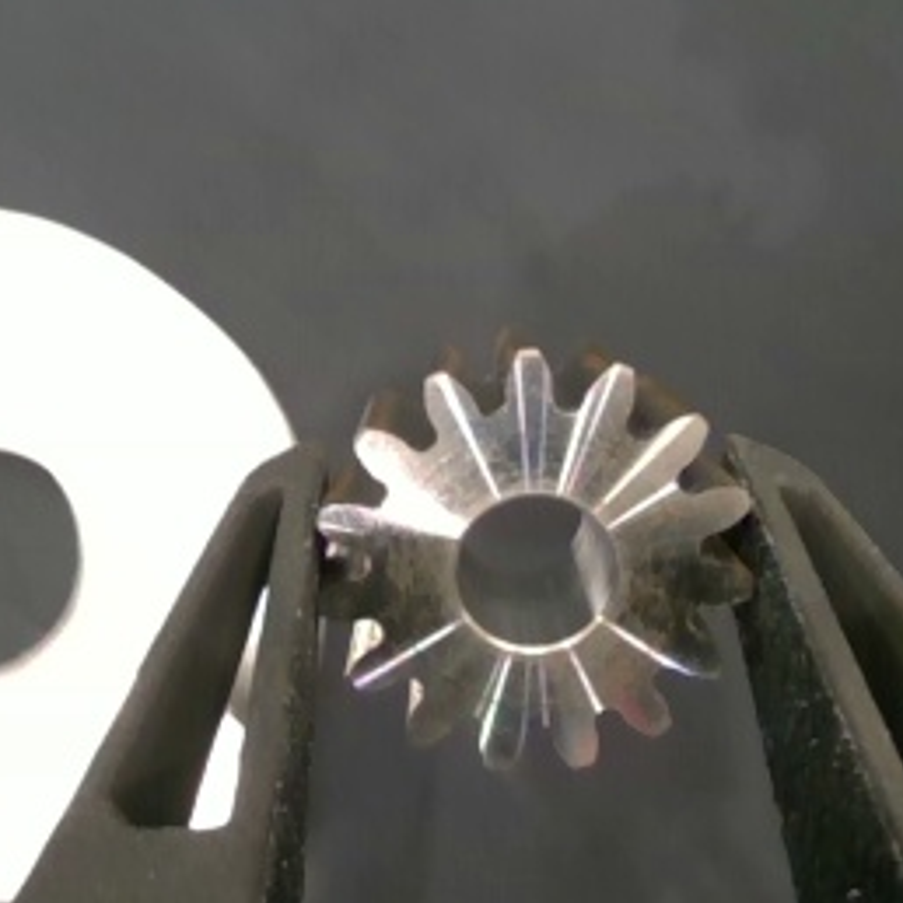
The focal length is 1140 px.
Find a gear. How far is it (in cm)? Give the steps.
Position in the image: (526, 460)
Endpoints: (344, 558), (729, 558)
Apparent size = 729 - 344 = 385 px
True size ~ 3.6 cm
Depth = focal length * true size / apparent size = 1140 * 3.6 / 385 = 10.7 cm
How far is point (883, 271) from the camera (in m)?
0.226
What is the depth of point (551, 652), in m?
0.108
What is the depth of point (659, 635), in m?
0.108
